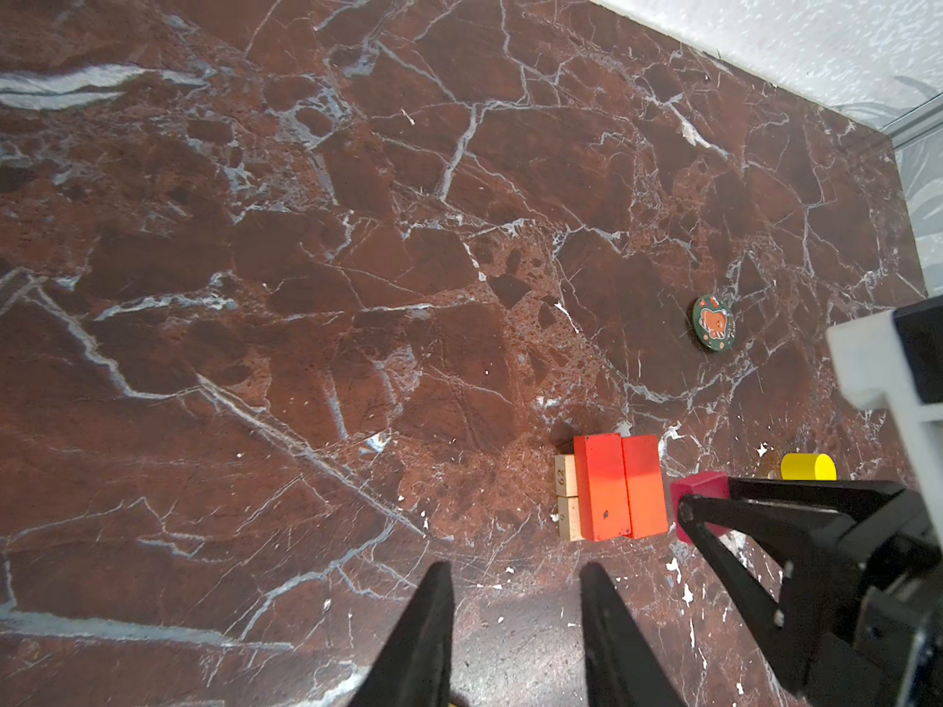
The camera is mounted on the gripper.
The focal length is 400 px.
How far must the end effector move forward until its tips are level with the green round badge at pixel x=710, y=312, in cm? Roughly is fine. Estimated 27 cm.
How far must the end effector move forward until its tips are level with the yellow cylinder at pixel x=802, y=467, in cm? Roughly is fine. Estimated 21 cm.
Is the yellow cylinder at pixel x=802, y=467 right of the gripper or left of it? From what I can see, right.
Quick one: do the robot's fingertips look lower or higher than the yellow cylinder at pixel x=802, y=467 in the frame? In the frame, the robot's fingertips appear lower than the yellow cylinder at pixel x=802, y=467.
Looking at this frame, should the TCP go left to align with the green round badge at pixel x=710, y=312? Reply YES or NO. NO
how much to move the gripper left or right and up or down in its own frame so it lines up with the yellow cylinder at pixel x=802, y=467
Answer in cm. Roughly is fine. To line the gripper up with the yellow cylinder at pixel x=802, y=467 in its own frame, it should move 25 cm to the right and 15 cm down.
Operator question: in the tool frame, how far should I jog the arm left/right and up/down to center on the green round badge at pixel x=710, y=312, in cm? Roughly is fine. Go 17 cm to the right and 4 cm down.
